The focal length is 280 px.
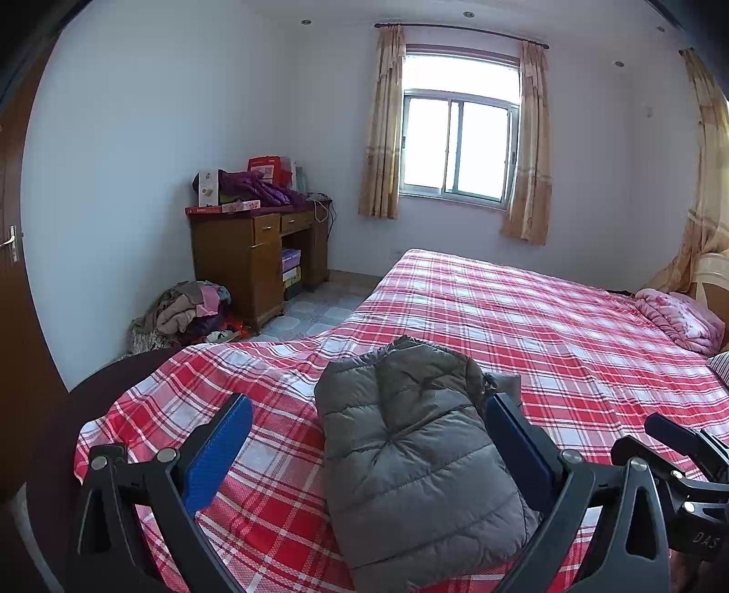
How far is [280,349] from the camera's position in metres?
0.604

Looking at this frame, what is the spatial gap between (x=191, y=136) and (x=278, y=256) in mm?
1014

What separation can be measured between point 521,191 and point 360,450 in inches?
93.25

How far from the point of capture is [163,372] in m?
0.438

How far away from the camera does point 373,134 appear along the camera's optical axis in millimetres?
1973

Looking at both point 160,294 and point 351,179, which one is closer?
point 160,294

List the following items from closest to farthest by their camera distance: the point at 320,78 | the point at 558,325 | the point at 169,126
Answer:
the point at 558,325, the point at 169,126, the point at 320,78

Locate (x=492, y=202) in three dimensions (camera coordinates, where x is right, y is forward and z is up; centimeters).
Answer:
(105.3, 207.5, 93.1)

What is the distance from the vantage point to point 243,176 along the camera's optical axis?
1.406 m

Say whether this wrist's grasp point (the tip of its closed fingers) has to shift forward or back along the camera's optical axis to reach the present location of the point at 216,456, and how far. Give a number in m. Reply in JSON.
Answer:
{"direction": "back", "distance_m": 0.055}

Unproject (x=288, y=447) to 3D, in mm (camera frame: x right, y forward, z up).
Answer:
(-107, 340, -182)

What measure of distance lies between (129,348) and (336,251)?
1.880 meters

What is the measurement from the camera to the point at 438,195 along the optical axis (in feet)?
7.151

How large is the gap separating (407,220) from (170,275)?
6.058 ft

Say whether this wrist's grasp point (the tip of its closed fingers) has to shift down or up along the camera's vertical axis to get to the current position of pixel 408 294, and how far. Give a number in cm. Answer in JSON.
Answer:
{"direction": "up", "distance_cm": 9.4}

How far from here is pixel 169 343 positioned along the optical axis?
48.02 inches

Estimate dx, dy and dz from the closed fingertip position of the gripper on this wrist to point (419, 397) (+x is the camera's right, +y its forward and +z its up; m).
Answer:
(0.065, 0.203, -0.070)

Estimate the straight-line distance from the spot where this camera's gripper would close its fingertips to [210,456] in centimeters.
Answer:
7.8

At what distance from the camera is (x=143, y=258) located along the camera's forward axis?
118.5 cm

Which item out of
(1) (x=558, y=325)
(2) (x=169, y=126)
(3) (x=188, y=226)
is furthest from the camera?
(3) (x=188, y=226)

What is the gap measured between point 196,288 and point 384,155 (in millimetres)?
1725

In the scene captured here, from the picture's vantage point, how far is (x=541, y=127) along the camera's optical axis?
1.632 m

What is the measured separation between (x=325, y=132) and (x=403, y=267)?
173.8 centimetres

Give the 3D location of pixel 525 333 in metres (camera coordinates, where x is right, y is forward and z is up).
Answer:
(0.455, 0.720, -0.058)

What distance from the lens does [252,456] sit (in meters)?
0.312

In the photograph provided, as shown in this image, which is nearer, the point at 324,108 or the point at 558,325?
the point at 558,325

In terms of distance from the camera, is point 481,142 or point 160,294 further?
point 481,142
